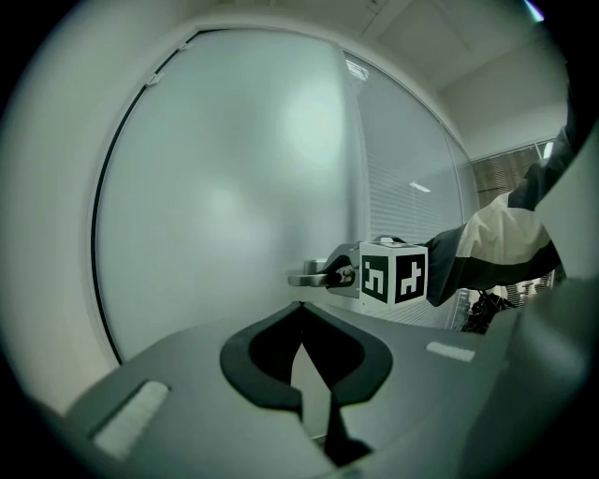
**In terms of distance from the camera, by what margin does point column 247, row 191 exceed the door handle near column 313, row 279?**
approx. 0.064 m

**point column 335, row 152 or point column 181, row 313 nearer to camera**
point column 181, row 313

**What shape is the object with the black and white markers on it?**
A cube

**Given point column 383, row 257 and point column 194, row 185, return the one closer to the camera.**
point column 383, row 257

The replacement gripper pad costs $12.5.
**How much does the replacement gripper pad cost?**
$12.5

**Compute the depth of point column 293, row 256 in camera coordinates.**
approx. 0.383 m

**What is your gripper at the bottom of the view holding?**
Nothing

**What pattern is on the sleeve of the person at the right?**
The sleeve has broad blocks of dark and pale colour.

